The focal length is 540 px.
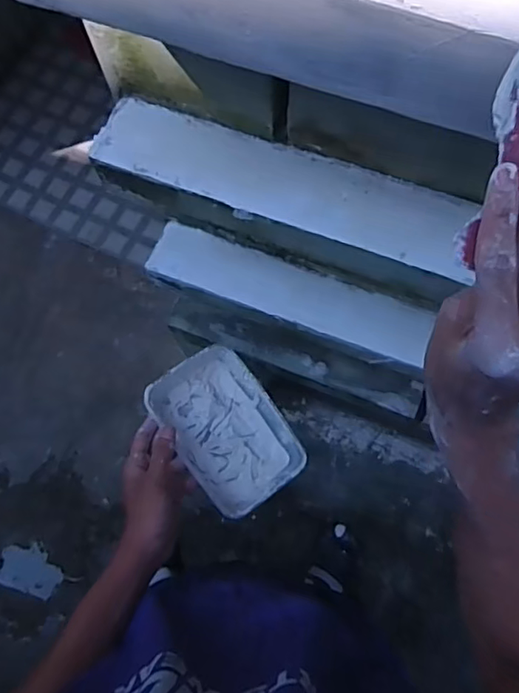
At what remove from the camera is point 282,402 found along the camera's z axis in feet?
5.039

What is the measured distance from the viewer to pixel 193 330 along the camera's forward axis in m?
1.139

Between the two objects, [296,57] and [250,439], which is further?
[250,439]

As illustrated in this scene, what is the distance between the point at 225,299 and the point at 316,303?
14.5 centimetres

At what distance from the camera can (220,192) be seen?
59.7cm

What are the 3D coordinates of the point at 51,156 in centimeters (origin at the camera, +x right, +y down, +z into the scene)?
(-73.8, -67.2, 193.0)

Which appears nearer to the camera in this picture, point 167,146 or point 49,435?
point 167,146

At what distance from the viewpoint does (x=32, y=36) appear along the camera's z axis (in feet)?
6.486

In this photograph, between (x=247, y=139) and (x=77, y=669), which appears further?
(x=247, y=139)

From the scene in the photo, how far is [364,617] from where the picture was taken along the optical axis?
1.395 meters

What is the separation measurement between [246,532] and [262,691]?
3.803 ft

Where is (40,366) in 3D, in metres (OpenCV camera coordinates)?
(-0.685, 0.064, 1.702)

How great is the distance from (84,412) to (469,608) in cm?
139.2

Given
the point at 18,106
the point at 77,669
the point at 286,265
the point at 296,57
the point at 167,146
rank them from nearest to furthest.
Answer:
the point at 296,57, the point at 77,669, the point at 167,146, the point at 286,265, the point at 18,106

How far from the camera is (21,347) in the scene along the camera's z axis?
1.734 metres

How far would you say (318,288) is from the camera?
2.777 ft

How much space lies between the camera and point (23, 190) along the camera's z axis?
1916 mm

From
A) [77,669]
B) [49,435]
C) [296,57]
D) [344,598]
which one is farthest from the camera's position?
[49,435]

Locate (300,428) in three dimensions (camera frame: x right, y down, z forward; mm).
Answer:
(117, 233, 1552)

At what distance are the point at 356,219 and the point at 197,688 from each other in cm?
44.6

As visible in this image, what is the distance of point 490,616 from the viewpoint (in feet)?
1.308

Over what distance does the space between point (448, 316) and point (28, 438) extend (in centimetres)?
156.9
